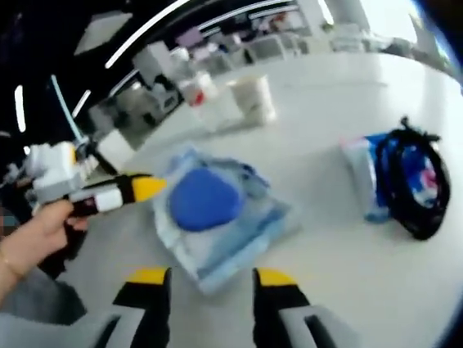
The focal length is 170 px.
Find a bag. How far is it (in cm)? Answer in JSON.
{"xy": [222, 217], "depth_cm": 16.6}
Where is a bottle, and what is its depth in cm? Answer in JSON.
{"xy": [205, 102], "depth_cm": 28.1}
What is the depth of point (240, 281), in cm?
12.7
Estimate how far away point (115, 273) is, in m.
0.20
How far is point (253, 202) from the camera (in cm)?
16.6
